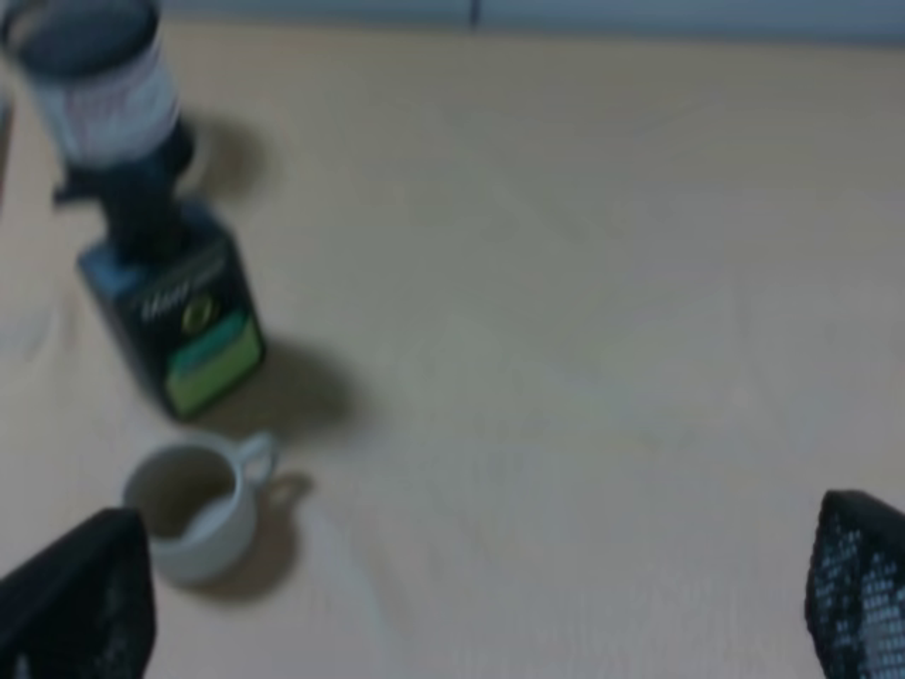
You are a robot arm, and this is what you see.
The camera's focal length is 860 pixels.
Depth-wise, along the approach, the cup seen at (193, 488) lies in front of the fingers by 0.263 metres.
The horizontal offset in the image from the tool tip to the cup seen at (193, 488) is 0.121 metres to the left.
